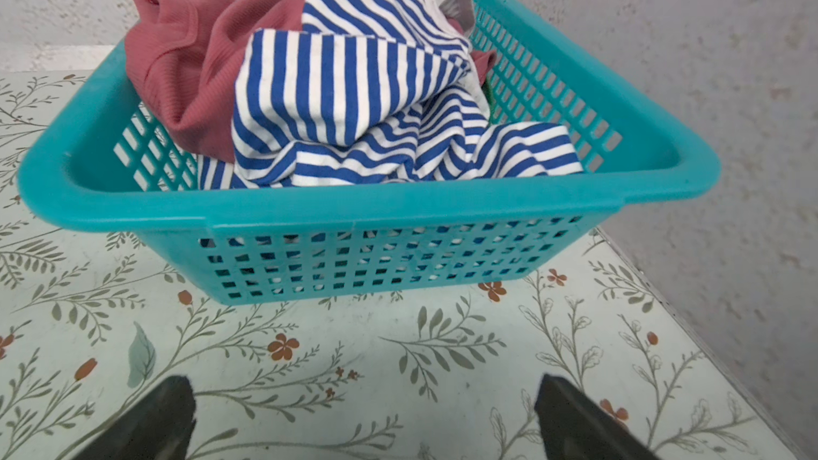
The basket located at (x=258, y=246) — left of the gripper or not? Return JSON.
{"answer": true}
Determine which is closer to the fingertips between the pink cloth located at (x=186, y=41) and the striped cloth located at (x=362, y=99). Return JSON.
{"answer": "striped cloth"}
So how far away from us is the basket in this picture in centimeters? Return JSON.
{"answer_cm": 14.6}
